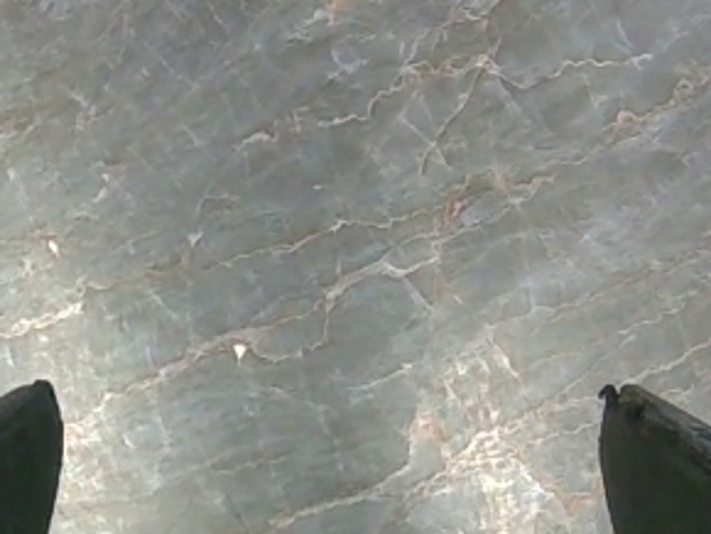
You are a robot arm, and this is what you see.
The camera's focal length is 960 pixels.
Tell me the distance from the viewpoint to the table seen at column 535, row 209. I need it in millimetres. About 350 millimetres.
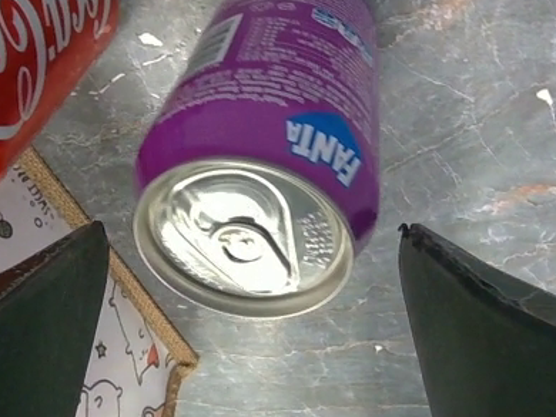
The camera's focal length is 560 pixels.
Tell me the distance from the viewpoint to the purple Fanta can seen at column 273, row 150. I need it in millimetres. About 120 millimetres.
